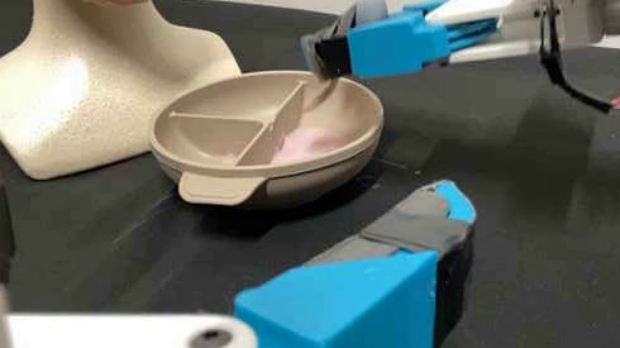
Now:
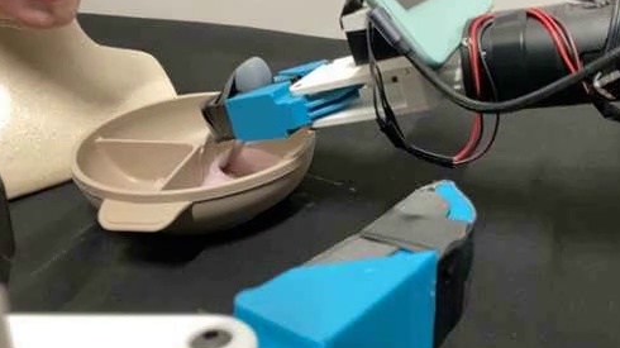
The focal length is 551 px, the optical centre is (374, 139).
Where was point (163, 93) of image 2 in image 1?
[230, 71]
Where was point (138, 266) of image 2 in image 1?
[212, 238]
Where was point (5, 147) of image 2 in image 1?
[84, 119]
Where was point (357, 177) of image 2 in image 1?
[422, 161]
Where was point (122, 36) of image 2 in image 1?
[183, 16]
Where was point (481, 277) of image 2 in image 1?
[555, 267]
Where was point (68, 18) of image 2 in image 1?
out of view
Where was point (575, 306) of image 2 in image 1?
out of view
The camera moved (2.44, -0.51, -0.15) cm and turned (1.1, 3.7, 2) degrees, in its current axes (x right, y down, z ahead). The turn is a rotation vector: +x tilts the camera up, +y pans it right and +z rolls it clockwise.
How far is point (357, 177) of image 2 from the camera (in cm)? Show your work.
Match in image 1: (422, 161)
Lens distortion: small
With the camera's turn undone = (422, 161) rotated by (-1.1, -3.7, -2) degrees = (387, 170)
Parallax in x = 387 − 357 = 30 px
Pixels from centre = 387 − 374 = 13 px
Depth = (focal length × move right − pixels from centre × move ahead) ÷ parallax = (551 × 2.44 − 13 × (-0.15)) ÷ 30 = (1344.44 − (-1.95)) ÷ 30 = 1346.39 ÷ 30 = 44.9 cm
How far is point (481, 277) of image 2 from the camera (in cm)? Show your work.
Match in image 1: (555, 267)
Lens distortion: small
With the camera's turn undone = (555, 267) rotated by (-1.1, -3.7, -2) degrees = (522, 270)
Parallax in x = 522 − 481 = 41 px
Pixels from centre = 522 − 374 = 148 px
Depth = (focal length × move right − pixels from centre × move ahead) ÷ parallax = (551 × 2.44 − 148 × (-0.15)) ÷ 41 = (1344.44 − (-22.2)) ÷ 41 = 1366.64 ÷ 41 = 33.3 cm
